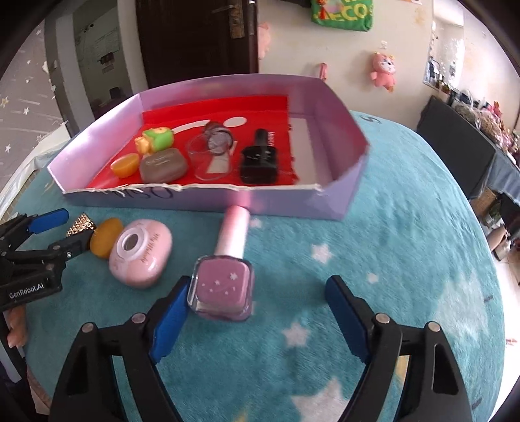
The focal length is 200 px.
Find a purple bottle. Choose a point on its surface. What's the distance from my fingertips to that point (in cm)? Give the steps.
Where the fingertips would meet: pixel (262, 280), depth: about 12.9 cm
Purple bottle: pixel (223, 279), depth: about 9.9 cm
Forward = object depth - fingertip depth = 9.9 - 12.9 = -3.0 cm
Right of the fingertips: about -2.0 cm
Down from the fingertips: about -0.9 cm
Straight-line distance = sqrt(forward^2 + right^2 + down^2) = sqrt((-3.0)^2 + (-2.0)^2 + (-0.9)^2) = 3.7 cm
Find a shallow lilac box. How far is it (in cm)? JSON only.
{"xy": [329, 147], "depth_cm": 19.7}
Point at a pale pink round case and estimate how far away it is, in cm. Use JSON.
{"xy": [139, 254], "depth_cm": 10.8}
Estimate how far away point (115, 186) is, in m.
0.18
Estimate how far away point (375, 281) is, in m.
0.12
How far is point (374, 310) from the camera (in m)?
0.10
